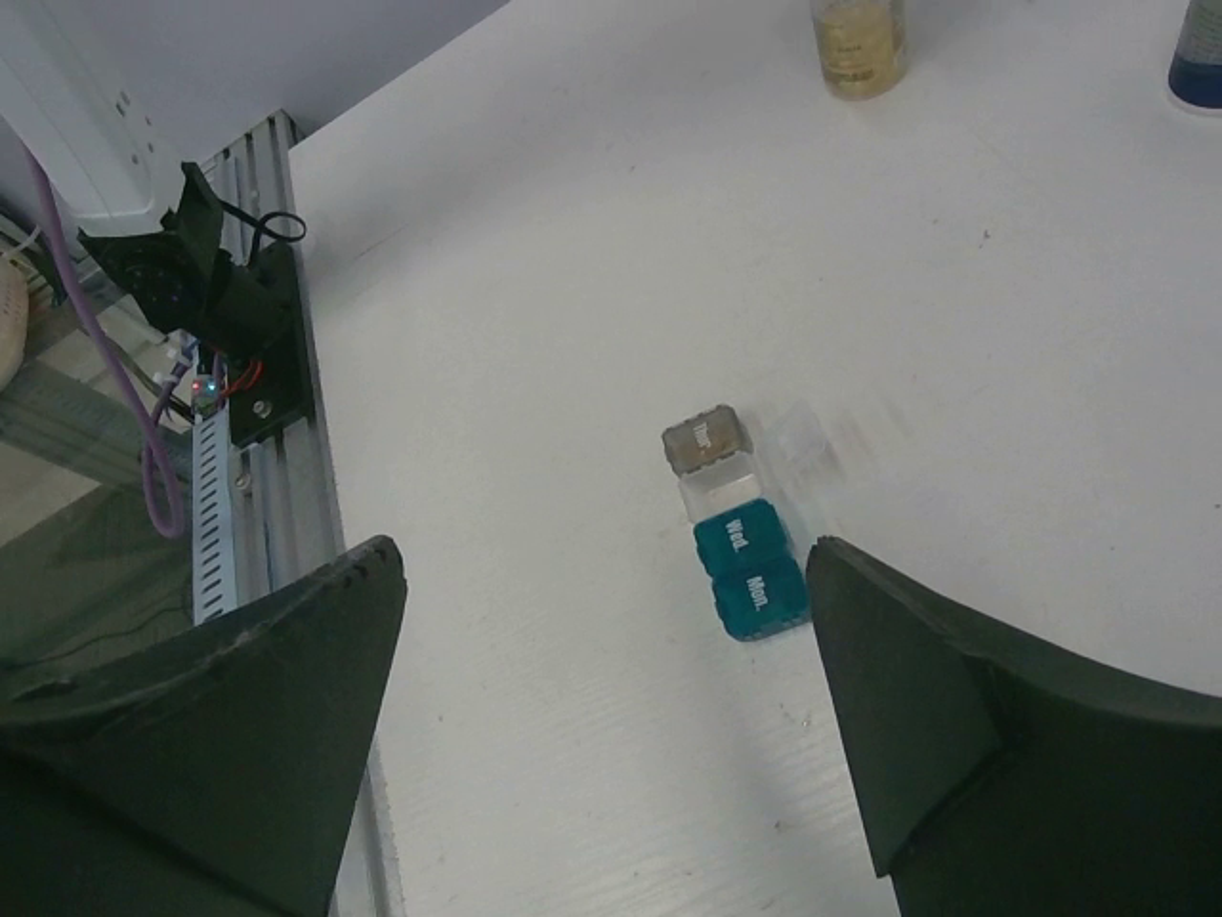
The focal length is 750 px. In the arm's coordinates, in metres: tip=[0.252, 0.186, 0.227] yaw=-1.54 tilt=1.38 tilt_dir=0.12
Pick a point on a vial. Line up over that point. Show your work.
Vial: pixel (860, 33)
Spot straight below the gripper: (797, 713)
Gap right in the image ≈ 0.084 m
Gap up in the image ≈ 0.362 m
Image right, in the arm's axes = (cos(yaw), sin(yaw)) = (cos(-1.54), sin(-1.54)) = (0.031, -1.000)
Image up, in the arm's axes = (-sin(yaw), cos(yaw)) = (1.000, 0.031)
Move = gap right · image right + gap up · image up = 0.084 · (0.031, -1.000) + 0.362 · (1.000, 0.031) = (0.365, -0.073) m
Target = tip + move = (0.252, 0.186) + (0.365, -0.073) = (0.617, 0.113) m
Length of the move = √(0.365² + (-0.073)²) = 0.372 m
Lined up before the move (within 0.02 m)? 0.372 ≥ 0.02, so no
